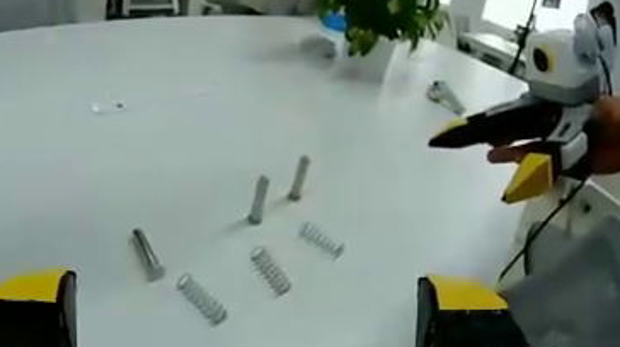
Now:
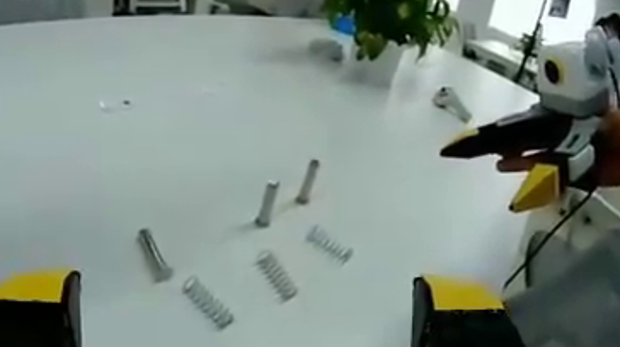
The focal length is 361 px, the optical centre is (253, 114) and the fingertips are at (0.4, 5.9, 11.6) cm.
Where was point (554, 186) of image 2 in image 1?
[547, 175]
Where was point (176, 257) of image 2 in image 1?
[169, 255]
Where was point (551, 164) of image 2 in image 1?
[543, 153]
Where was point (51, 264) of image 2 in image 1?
[47, 265]
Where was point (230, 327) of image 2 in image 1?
[224, 323]
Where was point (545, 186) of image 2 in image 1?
[539, 175]
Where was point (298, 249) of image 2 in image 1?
[291, 245]
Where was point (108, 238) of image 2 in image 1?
[101, 240]
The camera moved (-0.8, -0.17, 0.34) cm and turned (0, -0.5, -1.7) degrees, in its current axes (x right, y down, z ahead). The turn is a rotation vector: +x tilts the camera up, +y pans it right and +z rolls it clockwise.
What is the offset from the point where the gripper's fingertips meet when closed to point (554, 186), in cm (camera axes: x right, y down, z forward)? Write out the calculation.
Match in image 1: (547, 175)
Lens distortion: too large to triangulate
Depth ≈ 20.0 cm
Right of the camera ≈ 23.0 cm
Down from the camera ≈ 5.5 cm
From the fingertips = (right, down, depth) − fingertips = (23.0, 5.5, 20.0) − (0.4, 5.9, 11.6) = (22.6, -0.4, 8.4) cm
Between the fingers? no
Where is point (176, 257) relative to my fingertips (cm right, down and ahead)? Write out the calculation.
Match in image 1: (169, 255)
Lens distortion: small
With the camera's turn undone = (169, 255) rotated by (0, 0.5, 1.7) degrees = (168, 252)
Shift in x = 168 − 176 = -8 px, too small to triangulate
Depth ≈ 31.4 cm
Right of the camera ≈ -7.2 cm
Down from the camera ≈ 13.4 cm
From the fingertips = (right, down, depth) − fingertips = (-7.2, 13.4, 31.4) − (0.4, 5.9, 11.6) = (-7.6, 7.5, 19.8) cm
Between the fingers? no
